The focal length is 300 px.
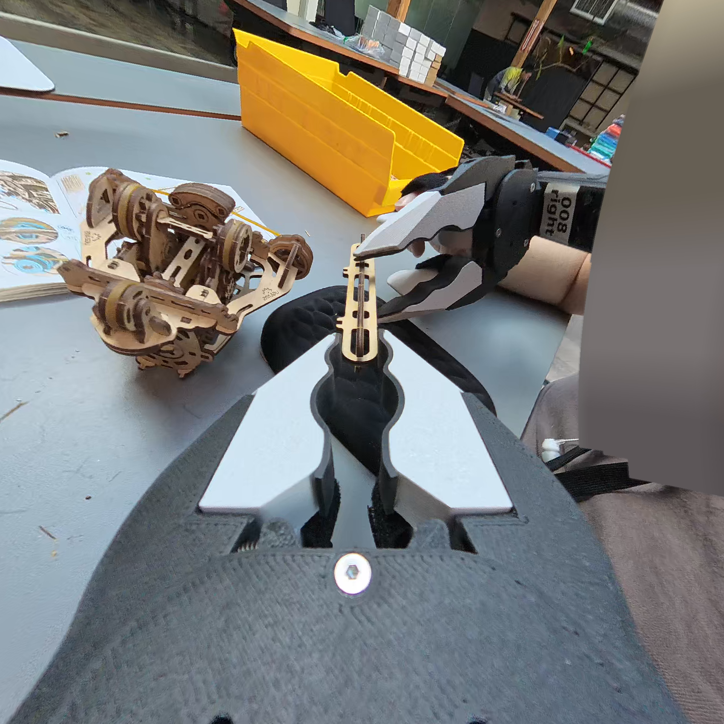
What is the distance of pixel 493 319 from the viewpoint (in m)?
0.362

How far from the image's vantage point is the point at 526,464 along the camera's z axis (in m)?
0.073

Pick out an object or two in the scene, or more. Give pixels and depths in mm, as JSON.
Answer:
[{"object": "black wrist-rest cushion", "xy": [298, 325], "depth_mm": 217}, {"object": "slotted wooden strip", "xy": [358, 301], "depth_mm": 153}, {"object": "open instruction booklet", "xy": [35, 219], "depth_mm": 206}, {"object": "grey table", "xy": [117, 431], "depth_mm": 152}, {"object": "part-built wooden model", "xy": [176, 266], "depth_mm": 157}, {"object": "yellow bin", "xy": [333, 117], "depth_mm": 369}]

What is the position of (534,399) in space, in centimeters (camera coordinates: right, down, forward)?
(16.5, 3.6, 28.9)

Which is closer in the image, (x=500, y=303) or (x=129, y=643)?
(x=129, y=643)

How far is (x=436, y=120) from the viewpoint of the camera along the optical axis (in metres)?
3.500

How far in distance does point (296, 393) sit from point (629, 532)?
20.4cm

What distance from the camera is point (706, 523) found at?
0.497ft

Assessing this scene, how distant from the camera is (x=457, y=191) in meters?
0.191

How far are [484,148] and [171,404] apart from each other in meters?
1.862

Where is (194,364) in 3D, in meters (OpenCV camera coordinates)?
(-0.096, 0.001, 0.174)

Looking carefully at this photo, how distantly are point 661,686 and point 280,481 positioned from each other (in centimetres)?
6.9

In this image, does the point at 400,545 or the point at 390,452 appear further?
the point at 400,545

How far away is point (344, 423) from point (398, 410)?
0.326ft

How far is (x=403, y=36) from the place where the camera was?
2.373 meters

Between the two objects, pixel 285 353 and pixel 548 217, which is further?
pixel 548 217

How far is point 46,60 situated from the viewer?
381mm

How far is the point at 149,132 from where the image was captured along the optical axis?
0.356m
